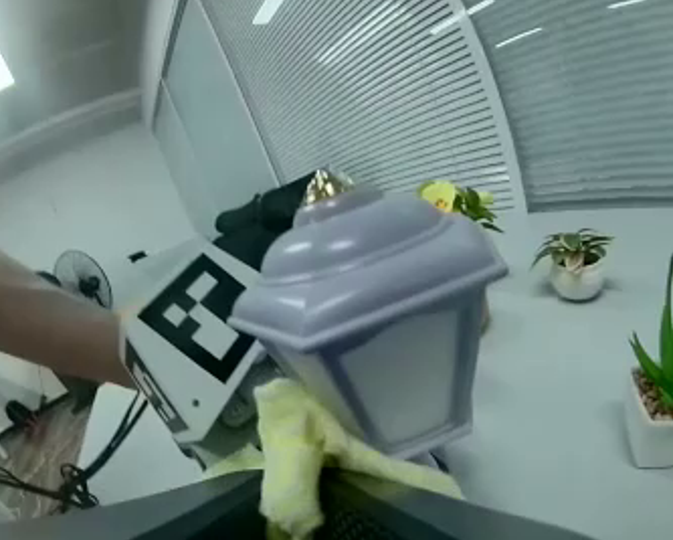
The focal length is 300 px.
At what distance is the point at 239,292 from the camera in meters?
0.157

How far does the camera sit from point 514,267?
446 mm

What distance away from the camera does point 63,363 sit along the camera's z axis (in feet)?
0.515

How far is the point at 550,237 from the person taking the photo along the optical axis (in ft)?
1.098

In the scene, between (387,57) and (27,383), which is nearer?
(387,57)

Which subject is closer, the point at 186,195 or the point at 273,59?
the point at 273,59

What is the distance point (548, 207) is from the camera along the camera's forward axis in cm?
68.6

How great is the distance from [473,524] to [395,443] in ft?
0.150

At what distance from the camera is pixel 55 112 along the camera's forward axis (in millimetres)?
2190

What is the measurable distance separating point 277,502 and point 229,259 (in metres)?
0.125

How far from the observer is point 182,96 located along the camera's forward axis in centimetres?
201.7

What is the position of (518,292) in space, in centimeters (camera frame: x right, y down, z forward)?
(23.6, 2.3, 37.4)

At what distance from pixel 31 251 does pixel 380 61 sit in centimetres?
349.3

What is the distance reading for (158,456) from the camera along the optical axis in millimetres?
268

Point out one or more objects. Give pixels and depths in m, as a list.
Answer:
- pale yellow cloth (296, 470): 0.084 m

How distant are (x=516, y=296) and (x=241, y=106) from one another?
5.320ft

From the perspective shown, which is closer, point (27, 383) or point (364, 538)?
point (364, 538)

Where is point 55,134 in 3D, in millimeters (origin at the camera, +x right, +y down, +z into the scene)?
(-2818, -1544, 2317)
